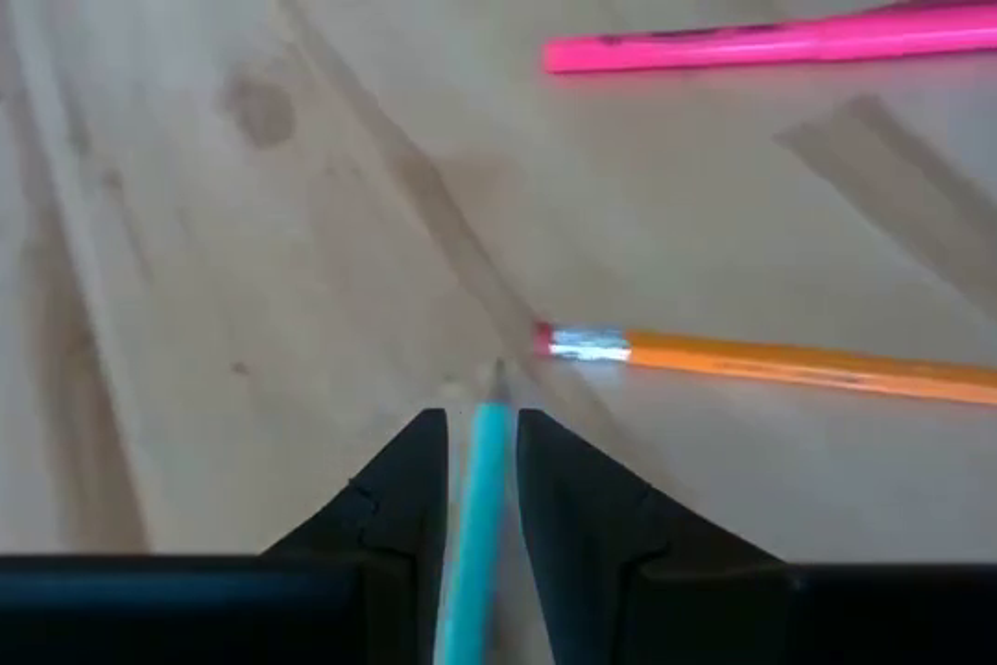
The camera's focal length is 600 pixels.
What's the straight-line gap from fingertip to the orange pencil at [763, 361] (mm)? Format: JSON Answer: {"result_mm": 65}
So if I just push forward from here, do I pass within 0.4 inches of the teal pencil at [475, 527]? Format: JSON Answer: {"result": false}
